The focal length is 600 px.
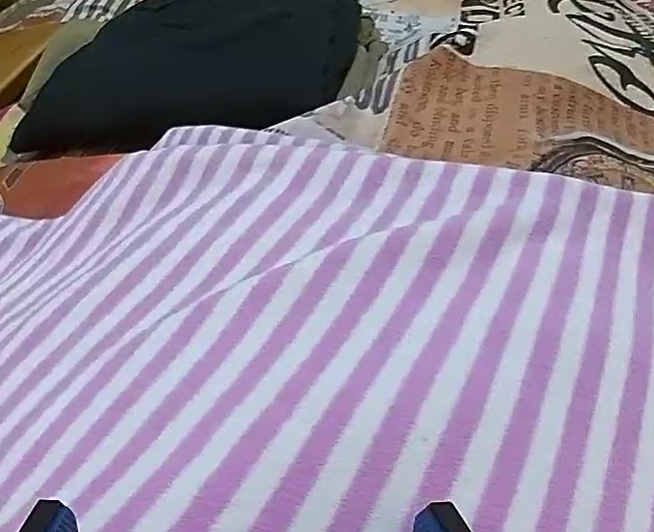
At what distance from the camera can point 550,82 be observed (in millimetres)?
373

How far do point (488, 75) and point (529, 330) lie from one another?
265 mm

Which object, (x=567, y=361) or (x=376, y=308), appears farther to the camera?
(x=376, y=308)

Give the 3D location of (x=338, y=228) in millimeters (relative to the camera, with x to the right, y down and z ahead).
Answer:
(4, -14, 219)

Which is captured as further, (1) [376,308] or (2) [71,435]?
(1) [376,308]

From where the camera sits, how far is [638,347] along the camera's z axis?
159 millimetres

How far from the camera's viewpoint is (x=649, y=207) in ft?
0.679

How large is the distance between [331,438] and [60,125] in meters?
0.367

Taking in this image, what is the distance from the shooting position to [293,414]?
0.491ft

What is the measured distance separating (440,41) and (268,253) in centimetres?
27.7

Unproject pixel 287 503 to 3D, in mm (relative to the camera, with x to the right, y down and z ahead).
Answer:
(-8, 54, 129)

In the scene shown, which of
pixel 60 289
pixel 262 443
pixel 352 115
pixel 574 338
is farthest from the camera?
pixel 352 115

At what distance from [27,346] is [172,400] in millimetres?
73

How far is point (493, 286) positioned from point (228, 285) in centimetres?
8.6

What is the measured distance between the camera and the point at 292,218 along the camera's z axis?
0.227m

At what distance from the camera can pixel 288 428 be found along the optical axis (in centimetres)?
14.6

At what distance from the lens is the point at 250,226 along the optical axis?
227 mm

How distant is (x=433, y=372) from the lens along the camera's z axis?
15.7 cm

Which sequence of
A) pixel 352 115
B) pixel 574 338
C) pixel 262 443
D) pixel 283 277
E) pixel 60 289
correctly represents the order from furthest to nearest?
pixel 352 115 > pixel 60 289 > pixel 283 277 > pixel 574 338 > pixel 262 443

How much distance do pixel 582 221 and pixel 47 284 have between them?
209 millimetres

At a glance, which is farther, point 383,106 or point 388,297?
point 383,106

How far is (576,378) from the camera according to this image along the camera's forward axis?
15.2 cm

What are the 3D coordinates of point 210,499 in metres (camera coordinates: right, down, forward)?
(-0.027, 0.055, 0.131)
